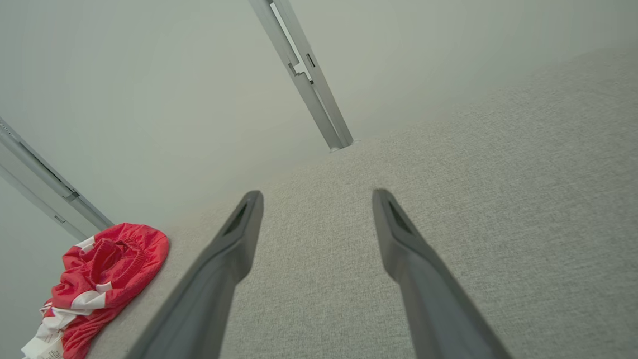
Query: Tell me the distance from the viewpoint to the garment at (106, 266). Roughly is fine.
Result: It's about 431 millimetres away.
Query: Answer this for the image: the surface at (431, 45) closer to the camera than the surface at (398, 342)? (Y/N)
Result: N
Query: So is the surface at (75, 45) further from the camera than 2000 millimetres, would you say? (Y/N)
Result: N
Query: What's the spatial distance between the surface at (157, 214) and the garment at (106, 266)? Roughly is fine.
Result: Roughly 703 millimetres.
